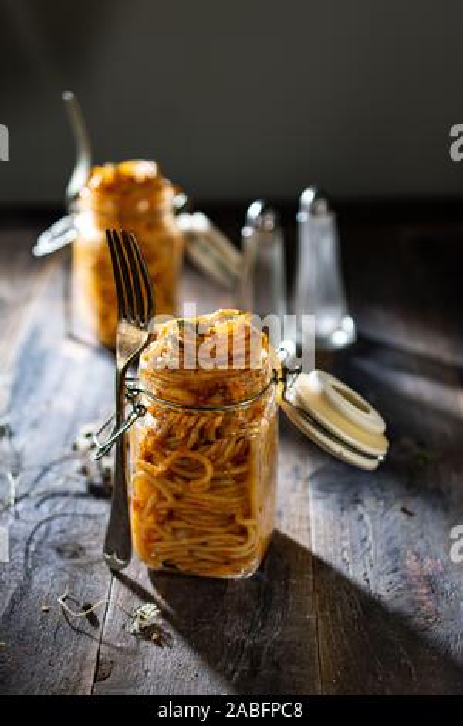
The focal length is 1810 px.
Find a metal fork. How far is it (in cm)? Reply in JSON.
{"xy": [125, 354], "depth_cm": 102.6}
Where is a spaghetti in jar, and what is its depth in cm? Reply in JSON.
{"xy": [204, 447], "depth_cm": 99.7}
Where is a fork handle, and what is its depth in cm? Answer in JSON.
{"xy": [119, 498], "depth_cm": 103.7}
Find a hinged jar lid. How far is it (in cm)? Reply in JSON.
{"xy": [337, 419], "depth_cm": 102.5}
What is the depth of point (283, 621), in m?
1.008
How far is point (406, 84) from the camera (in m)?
1.726
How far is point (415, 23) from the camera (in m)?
1.688
